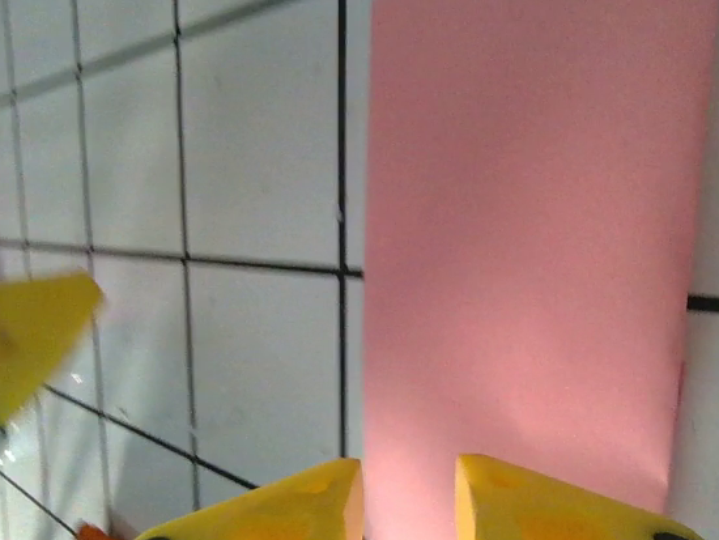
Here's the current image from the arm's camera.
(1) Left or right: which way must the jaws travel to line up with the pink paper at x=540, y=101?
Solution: right
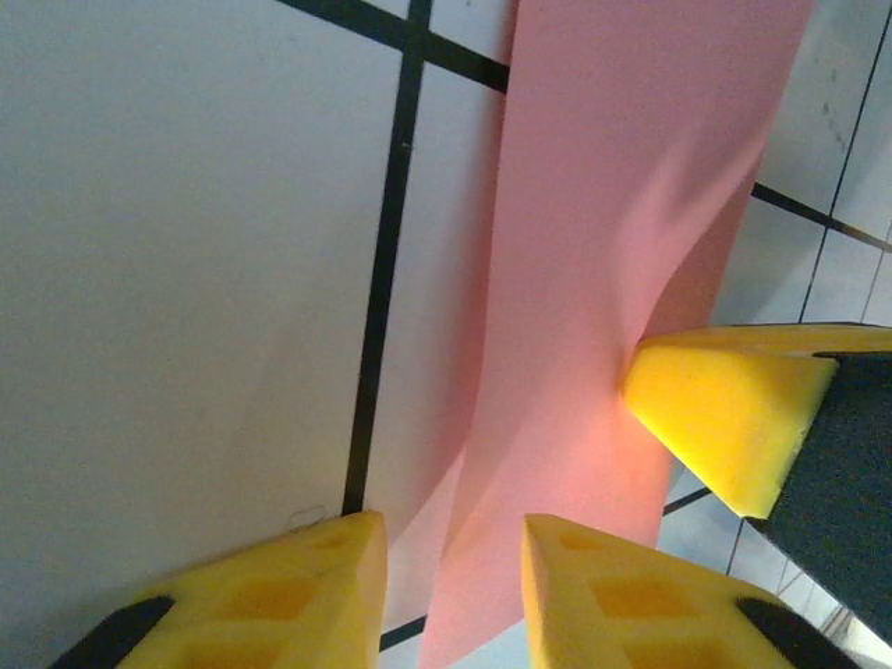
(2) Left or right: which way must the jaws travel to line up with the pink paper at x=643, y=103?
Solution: right
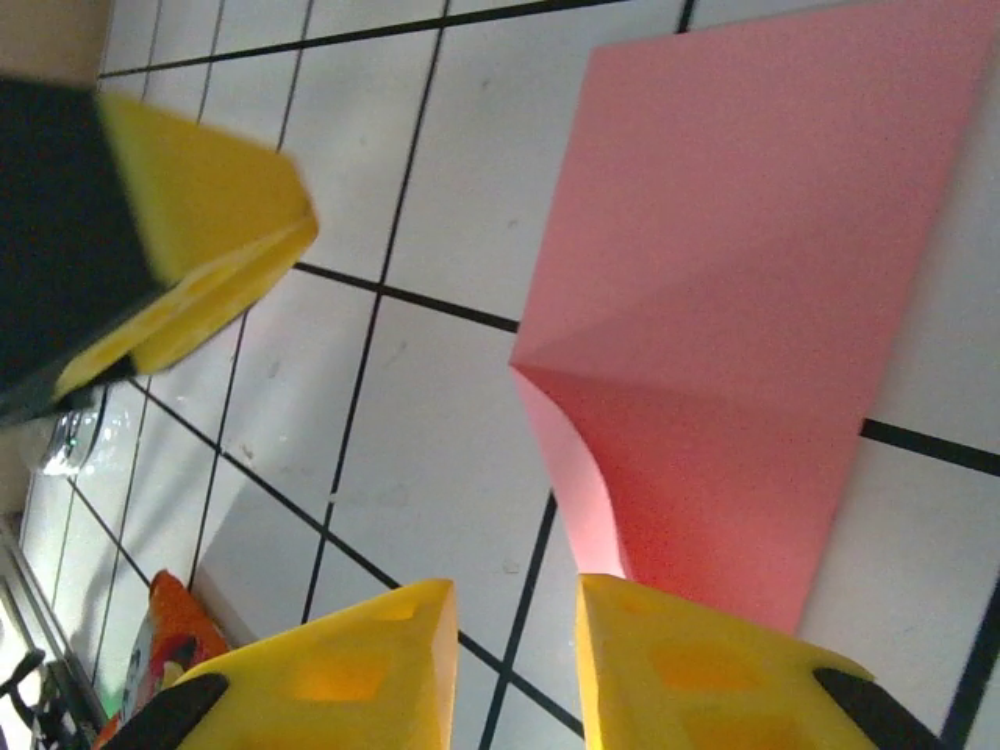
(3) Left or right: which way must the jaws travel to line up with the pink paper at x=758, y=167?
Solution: right
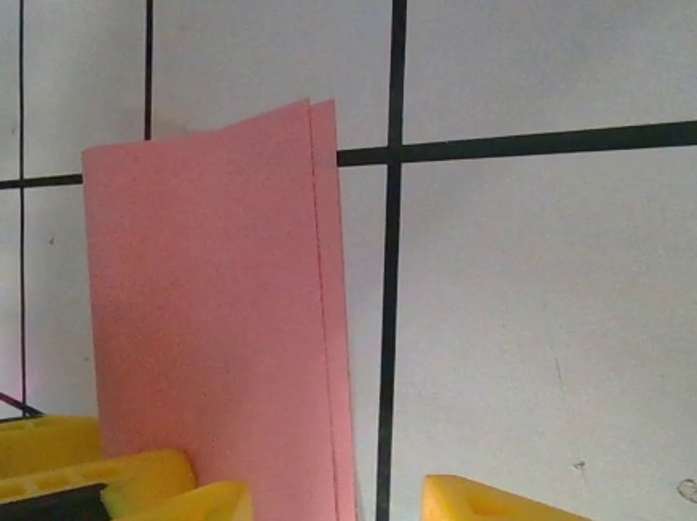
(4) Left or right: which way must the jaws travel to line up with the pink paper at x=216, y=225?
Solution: left
